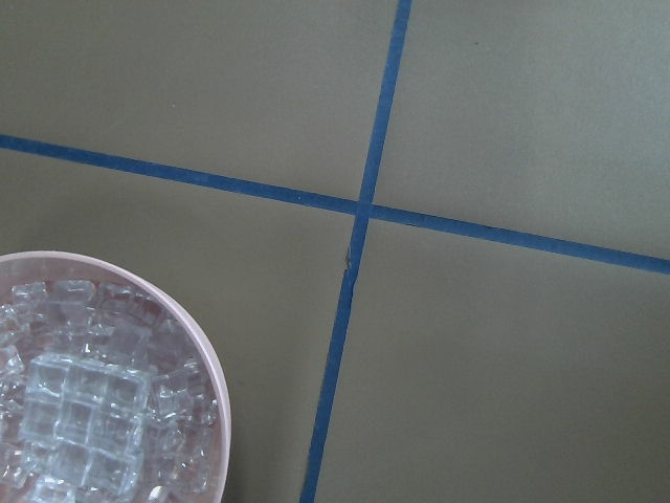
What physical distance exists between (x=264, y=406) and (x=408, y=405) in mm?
103

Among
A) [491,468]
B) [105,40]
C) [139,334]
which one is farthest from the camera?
[105,40]

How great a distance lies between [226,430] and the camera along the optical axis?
24.9cm

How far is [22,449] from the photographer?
296mm

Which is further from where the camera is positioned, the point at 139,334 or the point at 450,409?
the point at 450,409

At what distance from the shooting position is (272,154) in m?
0.354

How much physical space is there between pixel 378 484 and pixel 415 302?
0.430ft

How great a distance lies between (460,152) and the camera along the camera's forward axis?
0.350 m

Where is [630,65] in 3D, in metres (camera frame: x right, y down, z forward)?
(0.213, -0.134, 0.349)

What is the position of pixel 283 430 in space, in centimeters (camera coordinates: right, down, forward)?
(-3.8, 12.9, 34.6)

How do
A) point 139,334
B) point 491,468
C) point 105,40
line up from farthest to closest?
point 105,40 → point 491,468 → point 139,334

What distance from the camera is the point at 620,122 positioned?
0.348 m

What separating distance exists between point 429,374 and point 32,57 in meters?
0.377

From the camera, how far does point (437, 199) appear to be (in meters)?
0.350

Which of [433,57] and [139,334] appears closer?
[139,334]

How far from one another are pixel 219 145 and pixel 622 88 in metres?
0.296

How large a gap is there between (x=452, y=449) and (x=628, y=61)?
1.005ft

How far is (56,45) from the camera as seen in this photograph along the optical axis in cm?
36.3

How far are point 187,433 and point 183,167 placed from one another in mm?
184

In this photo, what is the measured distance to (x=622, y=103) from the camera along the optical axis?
348mm

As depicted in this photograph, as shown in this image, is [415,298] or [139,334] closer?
[139,334]

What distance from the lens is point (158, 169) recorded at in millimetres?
356

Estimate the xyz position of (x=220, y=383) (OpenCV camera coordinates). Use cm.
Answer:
(-6.2, 7.1, 25.8)
